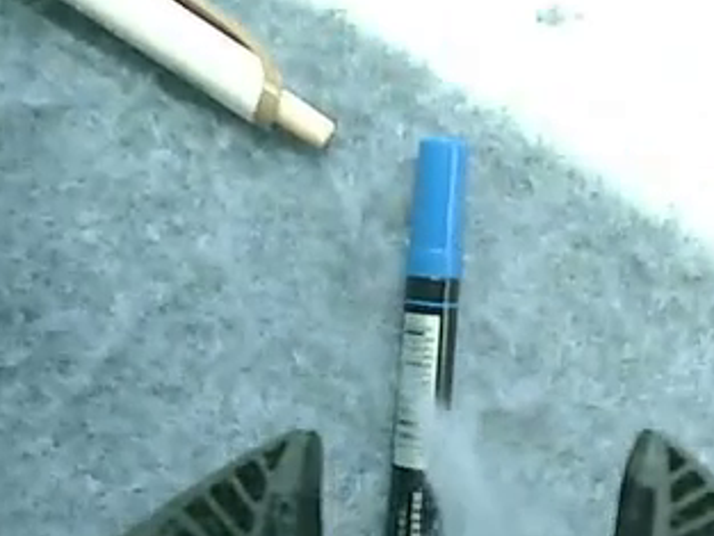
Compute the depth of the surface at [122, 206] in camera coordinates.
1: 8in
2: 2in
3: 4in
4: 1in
1
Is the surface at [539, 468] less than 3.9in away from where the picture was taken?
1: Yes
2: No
2
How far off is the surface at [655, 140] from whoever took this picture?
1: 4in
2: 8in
2
